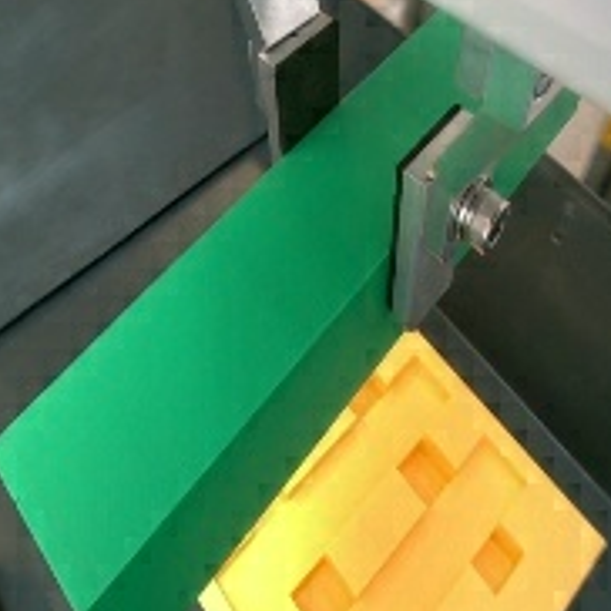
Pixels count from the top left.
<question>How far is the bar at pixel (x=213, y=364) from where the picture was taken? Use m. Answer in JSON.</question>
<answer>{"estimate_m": 0.119}</answer>
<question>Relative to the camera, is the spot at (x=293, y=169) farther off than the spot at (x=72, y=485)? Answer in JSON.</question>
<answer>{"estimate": true}</answer>
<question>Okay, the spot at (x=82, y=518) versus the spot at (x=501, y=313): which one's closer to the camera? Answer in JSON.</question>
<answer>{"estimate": "spot at (x=82, y=518)"}</answer>
